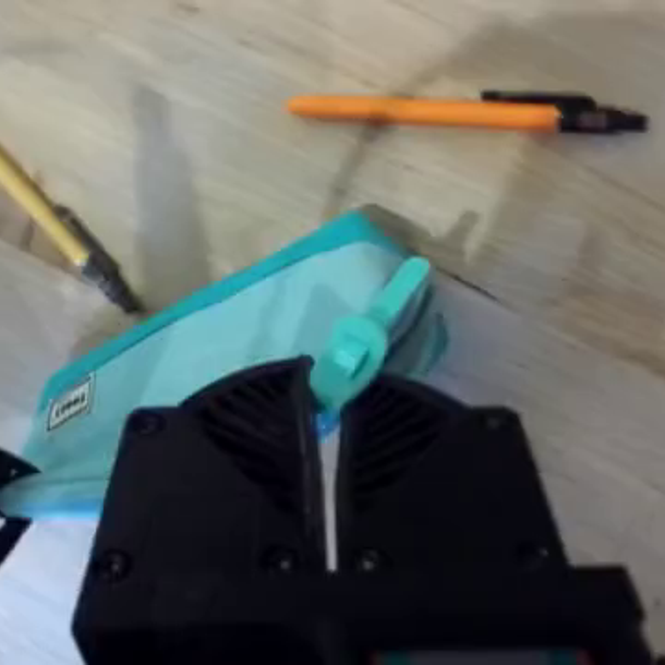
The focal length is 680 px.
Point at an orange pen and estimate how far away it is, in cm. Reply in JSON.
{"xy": [525, 111], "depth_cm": 27.2}
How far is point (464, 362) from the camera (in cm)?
31.3
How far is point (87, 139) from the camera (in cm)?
33.1
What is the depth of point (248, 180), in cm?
31.7
